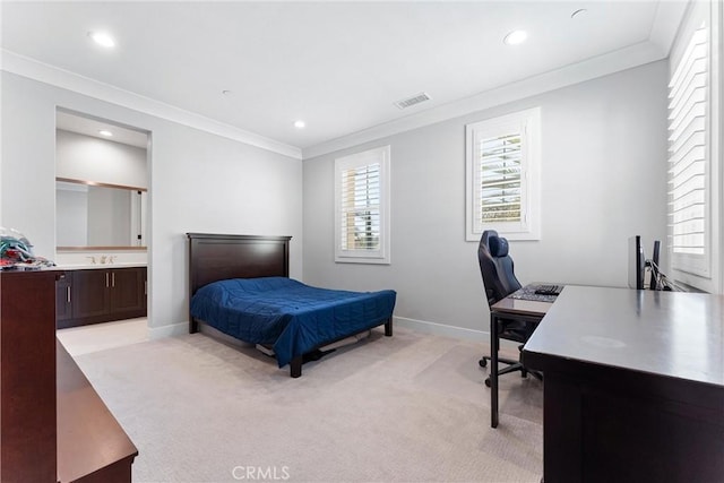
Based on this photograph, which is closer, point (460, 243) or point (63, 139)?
point (460, 243)

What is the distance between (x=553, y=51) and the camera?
2.61 meters

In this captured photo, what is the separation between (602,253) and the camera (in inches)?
108

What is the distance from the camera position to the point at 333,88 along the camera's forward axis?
3225 millimetres

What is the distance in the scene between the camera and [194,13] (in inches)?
85.0

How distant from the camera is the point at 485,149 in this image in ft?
11.0

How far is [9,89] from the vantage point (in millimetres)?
2693

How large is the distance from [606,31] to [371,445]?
339 cm

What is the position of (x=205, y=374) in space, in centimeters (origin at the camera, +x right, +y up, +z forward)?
(-132, -112, 256)

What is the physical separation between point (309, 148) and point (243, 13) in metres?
2.99

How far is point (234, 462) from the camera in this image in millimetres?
1540

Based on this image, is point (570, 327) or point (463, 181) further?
point (463, 181)

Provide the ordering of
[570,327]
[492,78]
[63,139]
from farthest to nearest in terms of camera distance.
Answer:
[63,139] → [492,78] → [570,327]

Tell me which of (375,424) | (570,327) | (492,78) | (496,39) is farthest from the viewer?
(492,78)

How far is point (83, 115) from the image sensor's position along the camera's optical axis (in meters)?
3.14

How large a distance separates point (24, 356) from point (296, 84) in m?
3.13

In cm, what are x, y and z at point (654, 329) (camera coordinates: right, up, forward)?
(79, -24, 82)

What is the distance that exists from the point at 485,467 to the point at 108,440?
1.57 metres

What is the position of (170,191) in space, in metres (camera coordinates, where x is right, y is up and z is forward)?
(-2.33, 0.60, 3.70)

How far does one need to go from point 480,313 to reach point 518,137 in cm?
191

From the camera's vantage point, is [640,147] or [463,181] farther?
[463,181]

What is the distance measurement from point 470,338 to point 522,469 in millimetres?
2005

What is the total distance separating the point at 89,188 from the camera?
458 cm
